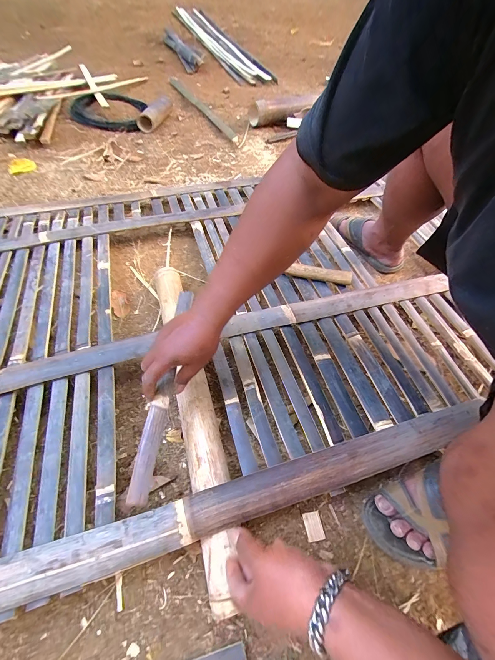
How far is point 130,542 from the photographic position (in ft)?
1.13

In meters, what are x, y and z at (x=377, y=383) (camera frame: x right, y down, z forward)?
(0.238, 0.097, 0.509)

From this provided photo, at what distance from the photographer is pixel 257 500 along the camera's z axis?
37.8cm

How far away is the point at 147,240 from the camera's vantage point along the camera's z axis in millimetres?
776

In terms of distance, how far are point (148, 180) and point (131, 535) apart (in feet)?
3.25

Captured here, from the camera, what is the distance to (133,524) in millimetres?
356

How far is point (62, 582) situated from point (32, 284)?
54.3cm

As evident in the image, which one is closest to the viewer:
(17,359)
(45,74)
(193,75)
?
(17,359)

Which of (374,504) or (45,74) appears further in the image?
(45,74)

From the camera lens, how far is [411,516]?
405 mm

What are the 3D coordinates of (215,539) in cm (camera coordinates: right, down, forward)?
(-4.3, 27.6, 36.7)

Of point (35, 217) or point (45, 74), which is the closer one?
point (35, 217)

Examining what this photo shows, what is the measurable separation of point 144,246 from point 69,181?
420 millimetres

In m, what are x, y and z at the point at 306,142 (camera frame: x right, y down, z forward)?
(0.058, -0.184, 0.273)

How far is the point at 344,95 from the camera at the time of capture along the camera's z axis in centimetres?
23.6

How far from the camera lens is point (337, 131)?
24.7cm

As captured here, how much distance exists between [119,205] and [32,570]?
82.7 centimetres

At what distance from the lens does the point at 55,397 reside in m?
0.47

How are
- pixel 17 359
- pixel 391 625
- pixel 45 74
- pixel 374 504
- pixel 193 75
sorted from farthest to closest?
pixel 193 75 > pixel 45 74 > pixel 17 359 > pixel 374 504 > pixel 391 625

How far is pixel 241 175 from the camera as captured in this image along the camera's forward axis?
0.98 m

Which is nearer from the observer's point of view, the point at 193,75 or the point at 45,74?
the point at 45,74

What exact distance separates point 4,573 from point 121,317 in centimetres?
43.3

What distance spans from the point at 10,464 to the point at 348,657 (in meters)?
0.54
